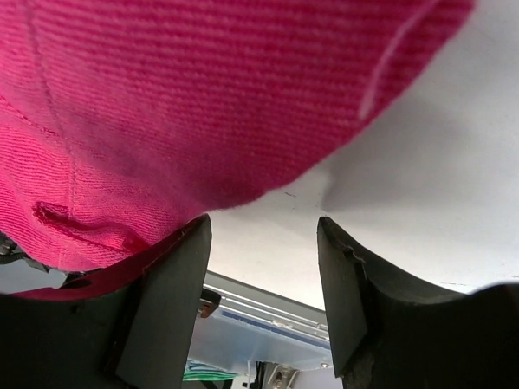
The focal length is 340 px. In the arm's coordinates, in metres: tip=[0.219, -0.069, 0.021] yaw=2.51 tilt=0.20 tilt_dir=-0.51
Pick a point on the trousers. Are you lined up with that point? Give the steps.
Trousers: at (217, 87)
Going straight down, the gripper lands at: (269, 201)
Error right in the image ≈ -0.002 m
Error up in the image ≈ 0.086 m
Image right, in the arm's axes = (cos(yaw), sin(yaw)) = (cos(2.51), sin(2.51)) = (-0.807, 0.590)
Image up, in the arm's axes = (-sin(yaw), cos(yaw)) = (-0.590, -0.807)
Move = error right × image right + error up × image up = -0.002 × (-0.807, 0.590) + 0.086 × (-0.590, -0.807) = (-0.049, -0.071) m
Target = tip + move = (0.219, -0.069) + (-0.049, -0.071) = (0.170, -0.140) m
Length of the move = √((-0.049)² + (-0.071)²) = 0.086 m
Lined up (within 0.02 m)? 0.086 ≥ 0.02, so no
